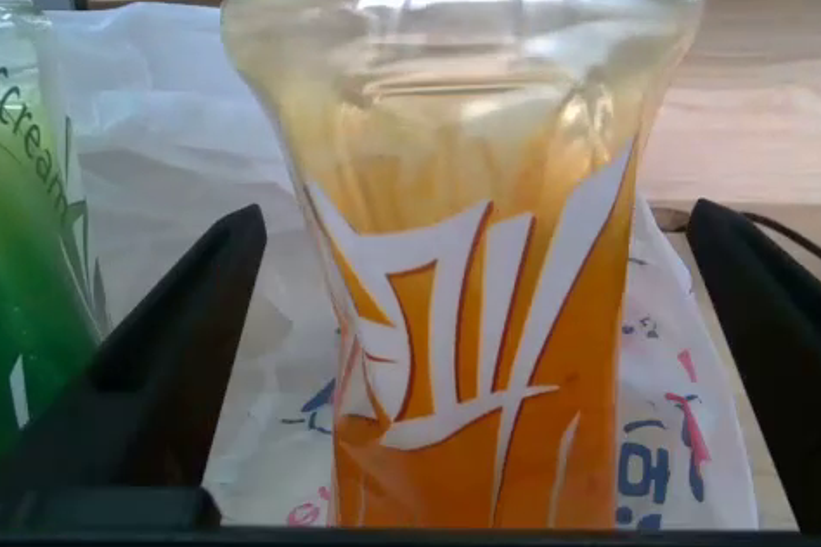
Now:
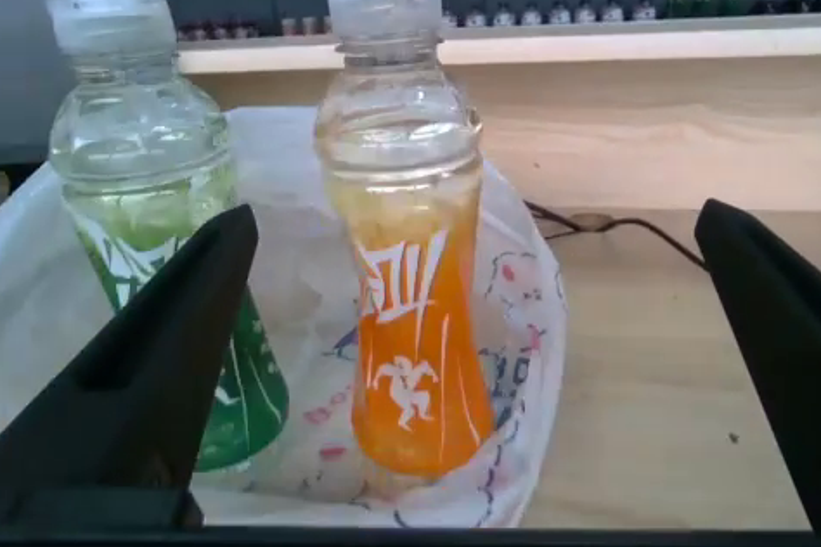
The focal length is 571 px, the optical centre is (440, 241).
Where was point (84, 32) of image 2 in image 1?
out of view
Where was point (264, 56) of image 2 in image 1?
out of view
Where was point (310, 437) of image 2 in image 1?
out of view
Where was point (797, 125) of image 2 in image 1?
out of view
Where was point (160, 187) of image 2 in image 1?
out of view
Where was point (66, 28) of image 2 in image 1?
out of view
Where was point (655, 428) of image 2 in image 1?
out of view
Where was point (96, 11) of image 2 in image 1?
out of view
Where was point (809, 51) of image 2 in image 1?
out of view
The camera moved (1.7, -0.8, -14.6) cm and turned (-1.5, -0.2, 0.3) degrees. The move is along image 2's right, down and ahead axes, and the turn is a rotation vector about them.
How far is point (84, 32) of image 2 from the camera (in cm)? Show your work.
Same point in image 1: out of view, so can't triangulate
Estimated depth ≈ 20.2 cm
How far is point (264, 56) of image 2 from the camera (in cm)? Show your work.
Same point in image 1: out of view, so can't triangulate
Estimated depth ≈ 45.3 cm
